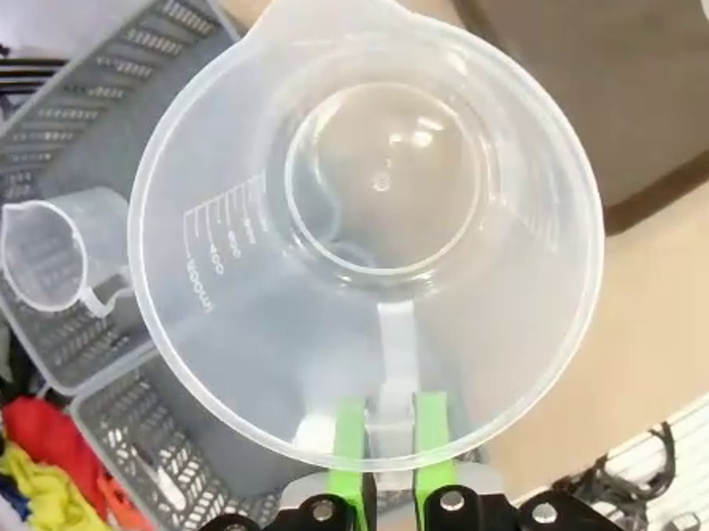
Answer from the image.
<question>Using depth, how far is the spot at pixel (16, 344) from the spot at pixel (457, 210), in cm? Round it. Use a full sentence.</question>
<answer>A straight line from the spot at pixel (16, 344) to the spot at pixel (457, 210) would be 167 centimeters long.</answer>
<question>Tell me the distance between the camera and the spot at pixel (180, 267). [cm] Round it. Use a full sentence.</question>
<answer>From the viewpoint of this photo, the spot at pixel (180, 267) is 13 centimeters away.</answer>
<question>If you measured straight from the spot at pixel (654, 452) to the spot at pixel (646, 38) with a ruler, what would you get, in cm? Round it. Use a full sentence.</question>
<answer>In the real scene, the spot at pixel (654, 452) and the spot at pixel (646, 38) are separated by 54 centimeters, point to point.</answer>
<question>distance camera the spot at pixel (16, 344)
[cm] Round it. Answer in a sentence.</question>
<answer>The distance from the camera to the spot at pixel (16, 344) comes out to 148 centimeters.</answer>
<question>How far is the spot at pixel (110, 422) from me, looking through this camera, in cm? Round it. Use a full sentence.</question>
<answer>The spot at pixel (110, 422) lies at roughly 49 centimeters from the camera.</answer>
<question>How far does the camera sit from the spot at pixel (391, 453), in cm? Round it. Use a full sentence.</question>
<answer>The spot at pixel (391, 453) appears at a camera distance of 12 centimeters.</answer>
